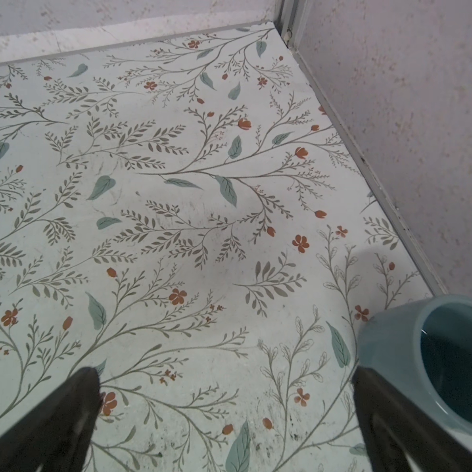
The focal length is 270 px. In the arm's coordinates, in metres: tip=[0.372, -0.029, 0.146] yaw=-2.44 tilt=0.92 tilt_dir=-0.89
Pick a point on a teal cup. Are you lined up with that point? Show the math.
Teal cup: pixel (440, 346)
Spot straight below the gripper: (221, 378)
Error right in the picture: about 0.182 m
Error up in the picture: about 0.024 m
Picture right, in the arm's axes = (cos(yaw), sin(yaw)) = (cos(-2.44), sin(-2.44)) = (-0.764, -0.645)
Picture up, in the arm's axes = (-sin(yaw), cos(yaw)) = (0.645, -0.764)
Move = error right * picture right + error up * picture up = 0.182 * (-0.764, -0.645) + 0.024 * (0.645, -0.764) = (-0.124, -0.136) m
New position = tip + move = (0.372, -0.029) + (-0.124, -0.136) = (0.248, -0.165) m
Length of the move = sqrt((-0.124)^2 + (-0.136)^2) = 0.184 m
Lined up (within 0.02 m)? 0.184 >= 0.02, so no
